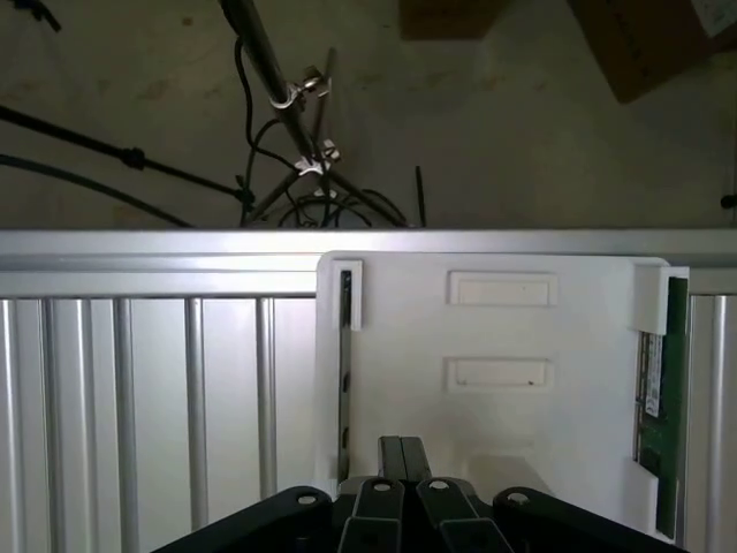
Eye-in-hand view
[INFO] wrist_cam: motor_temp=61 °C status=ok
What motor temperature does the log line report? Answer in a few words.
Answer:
61 °C
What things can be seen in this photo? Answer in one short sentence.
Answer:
There is a black gripper, a white plastic plate, a green strip, a silver slatted surface, a metal stand, black cables and brown cardboard boxes.
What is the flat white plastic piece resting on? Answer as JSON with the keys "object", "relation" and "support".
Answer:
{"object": "flat white plastic piece", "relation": "on", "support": "silver slatted metal surface"}
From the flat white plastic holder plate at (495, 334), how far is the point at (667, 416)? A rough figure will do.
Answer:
0.09 m
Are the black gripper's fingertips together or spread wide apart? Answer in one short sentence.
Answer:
The gripper's fingertips are together.
